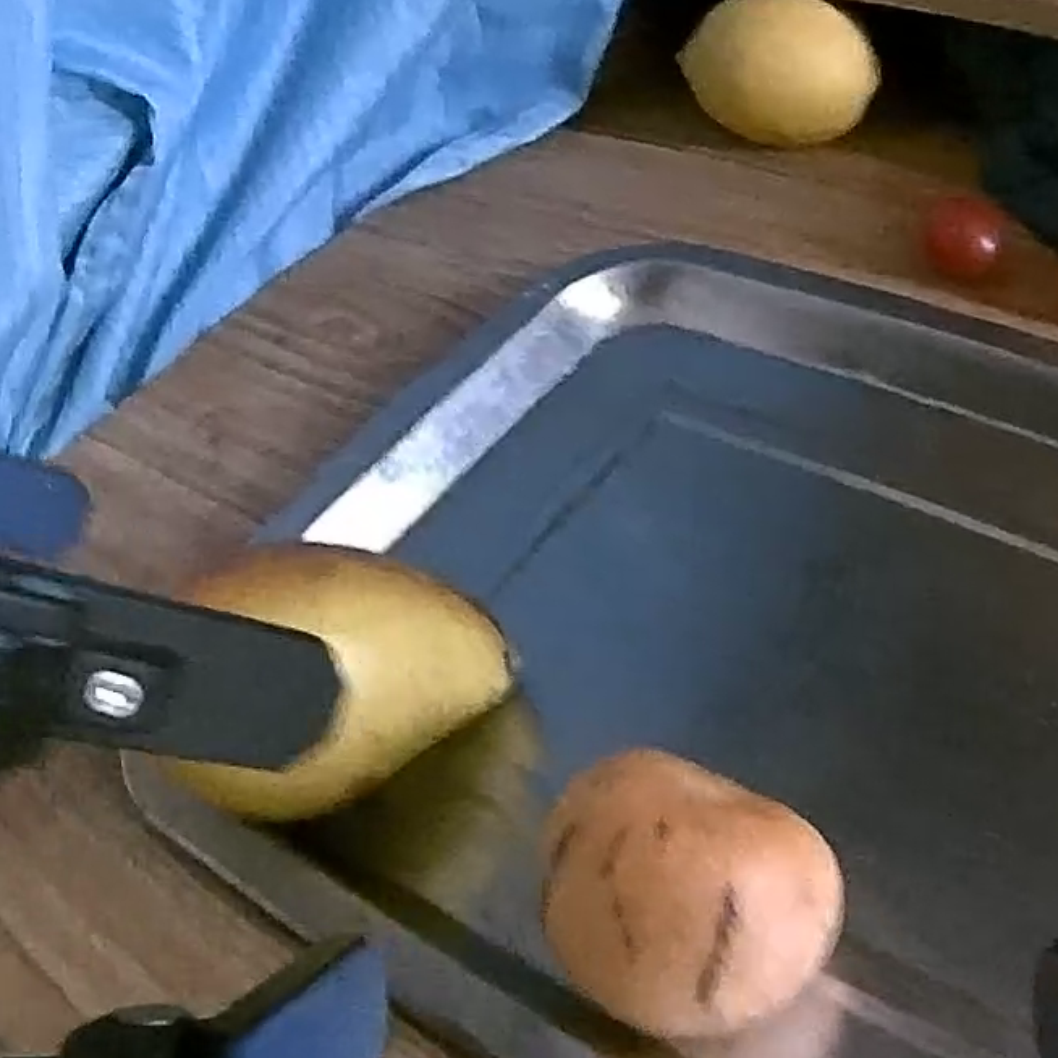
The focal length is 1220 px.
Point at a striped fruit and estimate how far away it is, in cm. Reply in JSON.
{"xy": [693, 895], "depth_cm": 17.0}
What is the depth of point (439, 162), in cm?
38.8
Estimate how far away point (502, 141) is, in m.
0.396
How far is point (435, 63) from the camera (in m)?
0.356
